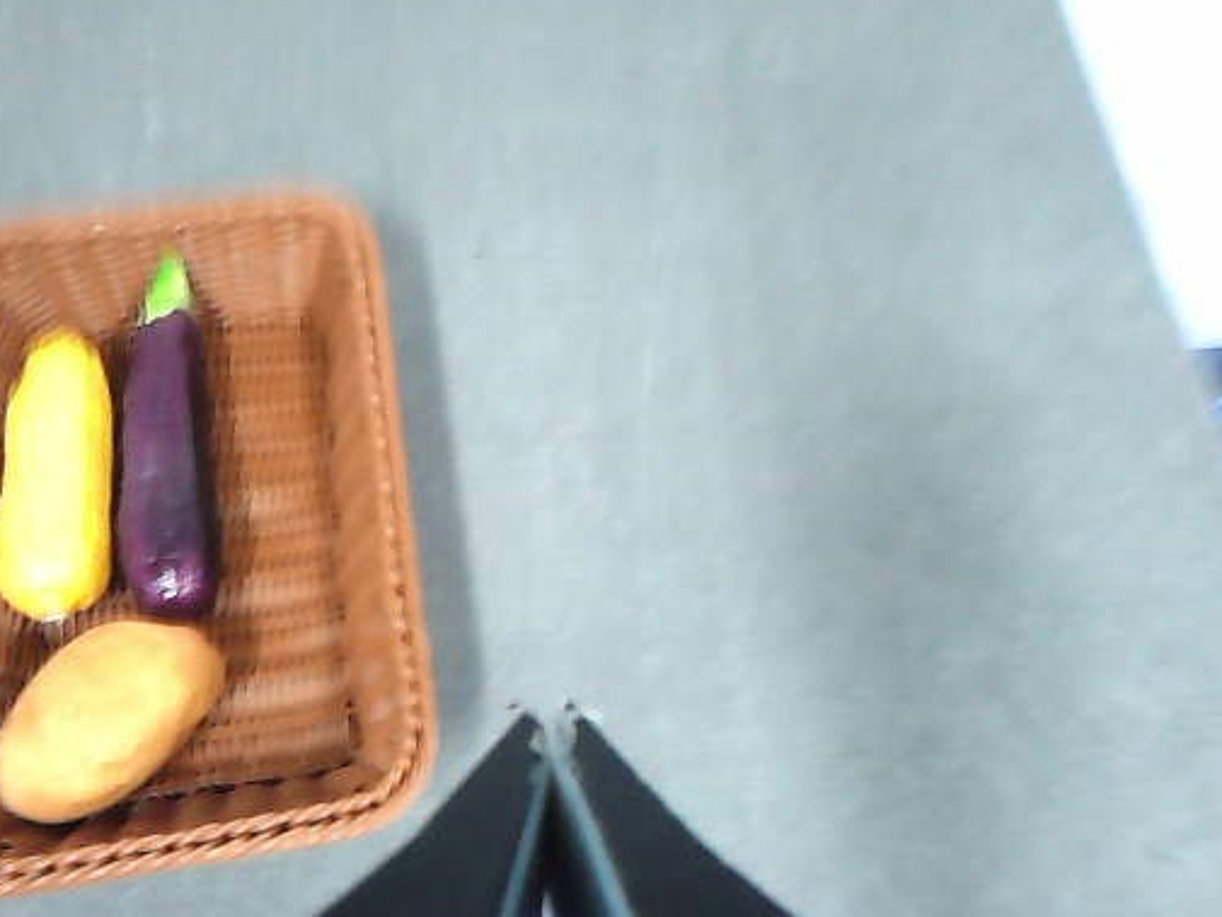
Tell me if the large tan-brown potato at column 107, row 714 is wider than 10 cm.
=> no
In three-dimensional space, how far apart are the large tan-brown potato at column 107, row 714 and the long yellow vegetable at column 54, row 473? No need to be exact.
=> I'd say 11 cm.
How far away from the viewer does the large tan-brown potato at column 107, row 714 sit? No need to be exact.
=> The camera is 40 cm from the large tan-brown potato at column 107, row 714.
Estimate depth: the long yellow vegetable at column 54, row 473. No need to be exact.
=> 45 cm.
